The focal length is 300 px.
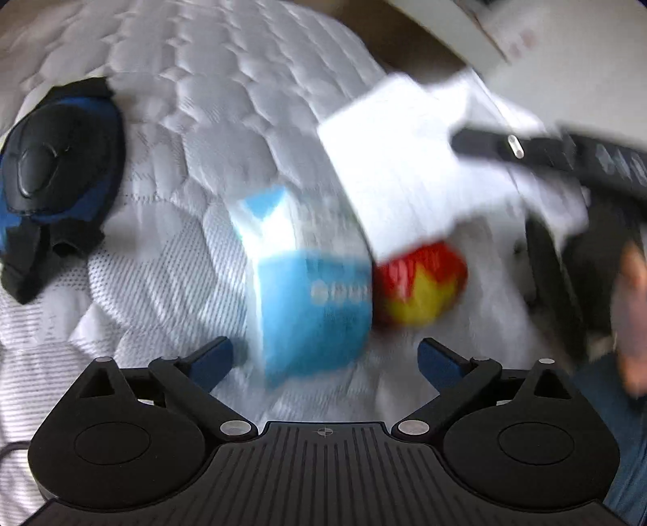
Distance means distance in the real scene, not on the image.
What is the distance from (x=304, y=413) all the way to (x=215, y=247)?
0.106 meters

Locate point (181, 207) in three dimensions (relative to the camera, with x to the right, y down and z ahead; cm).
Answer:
(-8.5, -3.6, 16.6)

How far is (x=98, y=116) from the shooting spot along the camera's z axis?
0.436 feet

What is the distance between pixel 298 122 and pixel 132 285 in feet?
0.686

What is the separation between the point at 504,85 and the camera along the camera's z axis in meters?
1.027

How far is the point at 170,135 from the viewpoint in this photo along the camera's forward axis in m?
0.181

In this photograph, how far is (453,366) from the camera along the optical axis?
0.097 meters

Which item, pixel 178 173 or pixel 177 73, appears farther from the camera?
pixel 177 73

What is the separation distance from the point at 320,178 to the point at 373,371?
6.14 inches

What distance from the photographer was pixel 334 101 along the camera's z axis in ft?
1.047

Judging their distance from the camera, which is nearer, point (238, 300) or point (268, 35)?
point (238, 300)

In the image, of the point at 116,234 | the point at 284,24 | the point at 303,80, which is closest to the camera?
the point at 116,234

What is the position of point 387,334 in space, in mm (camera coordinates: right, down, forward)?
(46, 48, 211)

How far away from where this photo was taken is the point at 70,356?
0.329 ft

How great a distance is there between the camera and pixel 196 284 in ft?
0.501

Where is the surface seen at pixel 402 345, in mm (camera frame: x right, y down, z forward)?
(58, 58, 214)

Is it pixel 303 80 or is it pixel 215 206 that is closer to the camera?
pixel 215 206

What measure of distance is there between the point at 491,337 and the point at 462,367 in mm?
236

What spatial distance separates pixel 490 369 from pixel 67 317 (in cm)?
17.9

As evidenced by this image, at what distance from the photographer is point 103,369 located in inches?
2.79

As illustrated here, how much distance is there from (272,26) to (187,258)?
0.410 m

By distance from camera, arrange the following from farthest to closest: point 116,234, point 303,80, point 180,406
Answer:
point 303,80 → point 116,234 → point 180,406

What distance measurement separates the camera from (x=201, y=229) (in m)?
0.168
